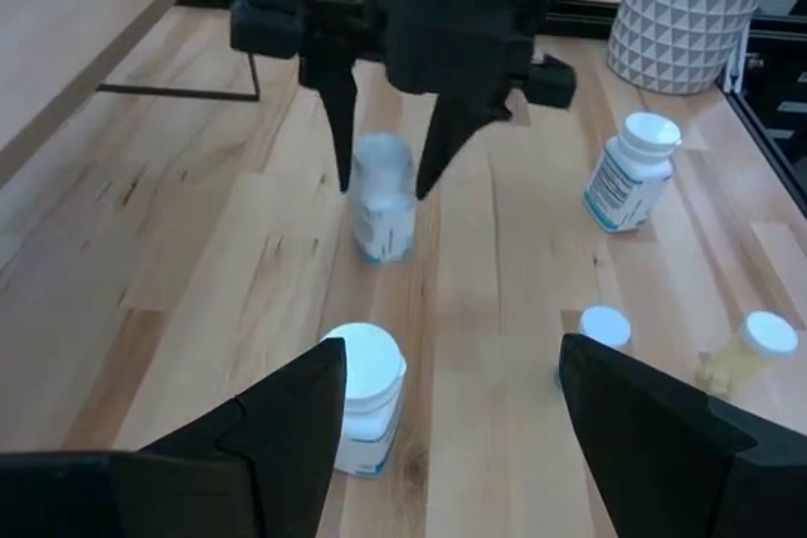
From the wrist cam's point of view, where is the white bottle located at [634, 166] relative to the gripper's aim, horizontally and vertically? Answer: right 156 mm and up 9 mm
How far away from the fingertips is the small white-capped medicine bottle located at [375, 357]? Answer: 110 mm
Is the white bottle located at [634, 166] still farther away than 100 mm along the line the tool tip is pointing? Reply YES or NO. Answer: YES
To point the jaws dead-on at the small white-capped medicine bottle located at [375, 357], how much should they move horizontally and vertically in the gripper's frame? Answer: left 25 mm and down 53 mm
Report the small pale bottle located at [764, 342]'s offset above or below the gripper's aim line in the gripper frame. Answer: down 68 mm
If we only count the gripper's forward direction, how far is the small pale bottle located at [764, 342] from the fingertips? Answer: 136 mm
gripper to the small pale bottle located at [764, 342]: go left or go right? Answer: right
